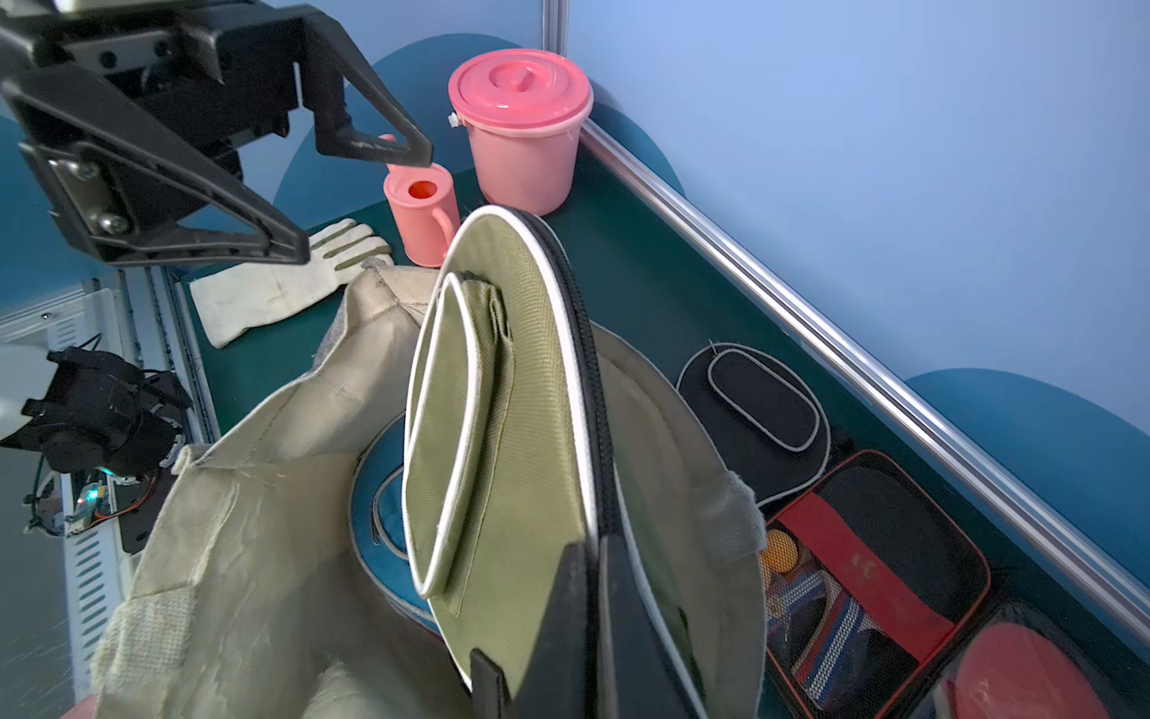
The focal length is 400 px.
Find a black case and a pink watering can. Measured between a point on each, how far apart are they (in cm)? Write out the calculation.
Black case: pixel (759, 410), depth ≈ 52.8 cm
Pink watering can: pixel (421, 211), depth ≈ 56.9 cm
Difference across the image ≈ 52.5 cm
Depth difference = 56.9 − 52.8 = 4.1 cm
Straight-line distance = √(difference across the image² + depth difference²) = √(52.5² + 4.1²) = 52.7 cm
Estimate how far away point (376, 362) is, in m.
0.282
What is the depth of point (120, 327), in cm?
55.7
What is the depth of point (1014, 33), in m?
0.341
